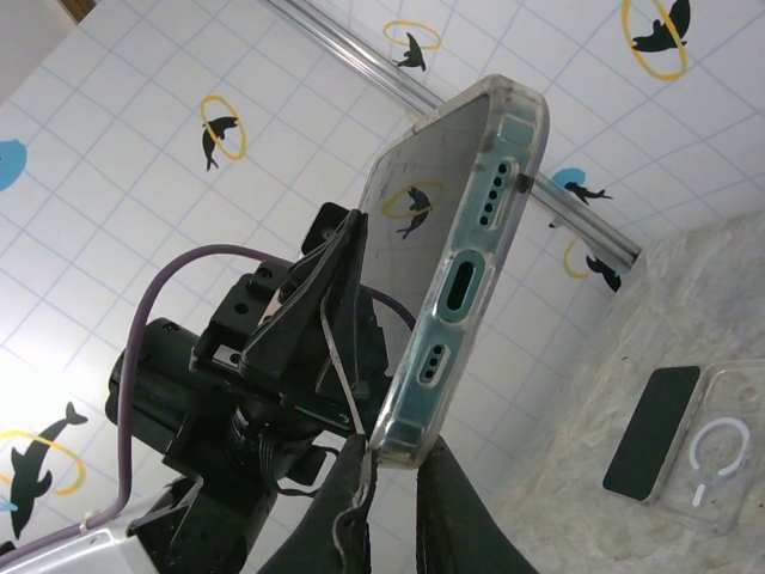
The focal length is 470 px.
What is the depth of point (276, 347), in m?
0.202
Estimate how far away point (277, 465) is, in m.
0.273
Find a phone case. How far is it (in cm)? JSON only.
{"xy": [460, 299], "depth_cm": 8.1}
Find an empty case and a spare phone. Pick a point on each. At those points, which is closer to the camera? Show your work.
Empty case: at (717, 460), depth ≈ 38.6 cm
Spare phone: at (652, 431), depth ≈ 46.0 cm
Compare the depths: 38.6 < 46.0
Closer to the camera: empty case
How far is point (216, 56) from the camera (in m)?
0.756
